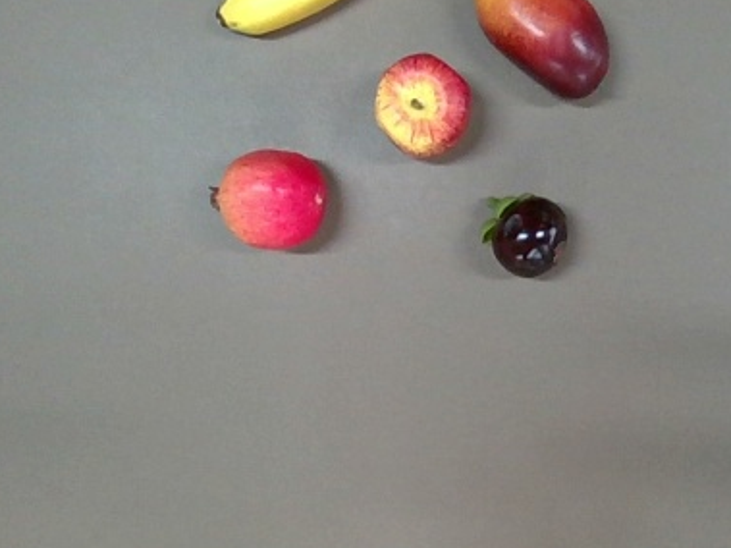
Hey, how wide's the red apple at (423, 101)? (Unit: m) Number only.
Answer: 0.070
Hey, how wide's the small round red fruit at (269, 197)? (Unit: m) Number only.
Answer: 0.087
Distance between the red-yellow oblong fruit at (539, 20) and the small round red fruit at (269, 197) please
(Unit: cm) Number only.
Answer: 22.9
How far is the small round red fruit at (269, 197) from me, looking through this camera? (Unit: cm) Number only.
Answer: 54.2
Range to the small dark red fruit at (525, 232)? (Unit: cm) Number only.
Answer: 55.2
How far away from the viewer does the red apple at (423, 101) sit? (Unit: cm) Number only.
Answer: 52.9
